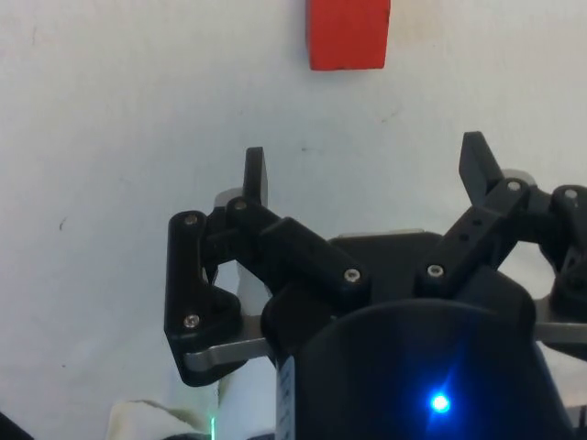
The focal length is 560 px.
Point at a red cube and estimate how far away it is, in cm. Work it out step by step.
Pixel: (345, 29)
Edge pixels: (306, 35), (387, 35)
Apparent size = 387 - 306 = 81 px
Actual size ≈ 5.0 cm
Depth = focal length · actual size / apparent size = 560 · 5.0 / 81 = 34.6 cm
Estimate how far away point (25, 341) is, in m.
0.606
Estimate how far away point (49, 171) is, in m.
0.463
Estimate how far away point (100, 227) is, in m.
0.505
